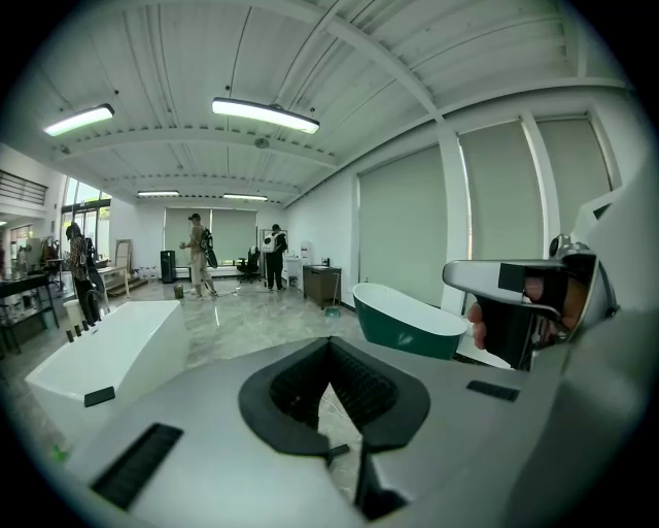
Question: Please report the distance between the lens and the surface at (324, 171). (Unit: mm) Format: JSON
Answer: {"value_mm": 3196}

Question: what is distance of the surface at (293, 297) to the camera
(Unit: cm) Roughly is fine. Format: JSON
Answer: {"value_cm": 349}

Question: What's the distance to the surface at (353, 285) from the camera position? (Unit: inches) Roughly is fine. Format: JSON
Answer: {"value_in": 113}

